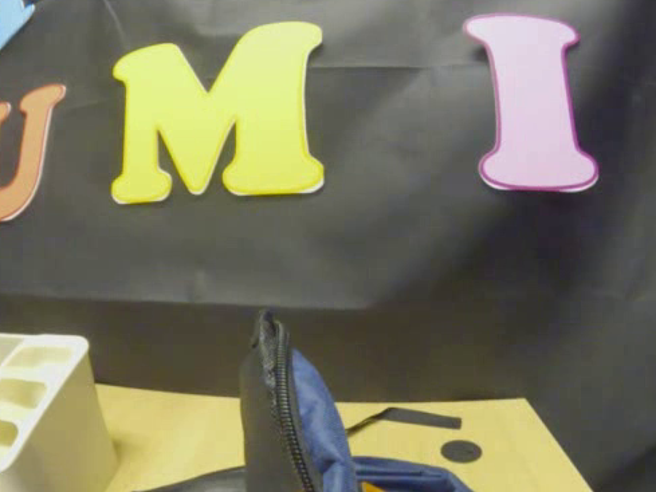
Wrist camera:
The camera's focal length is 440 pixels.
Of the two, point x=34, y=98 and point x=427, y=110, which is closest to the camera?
point x=427, y=110
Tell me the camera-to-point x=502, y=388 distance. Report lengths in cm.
61.1 centimetres
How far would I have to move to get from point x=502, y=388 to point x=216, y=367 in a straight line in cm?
45.1 centimetres
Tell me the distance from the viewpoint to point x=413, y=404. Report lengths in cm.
63.0 centimetres
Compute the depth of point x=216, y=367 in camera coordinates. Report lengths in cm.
65.6 centimetres
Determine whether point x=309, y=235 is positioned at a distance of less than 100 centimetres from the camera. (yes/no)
yes
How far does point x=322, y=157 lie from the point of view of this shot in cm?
60.7 centimetres
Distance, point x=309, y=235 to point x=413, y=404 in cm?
33.1 centimetres
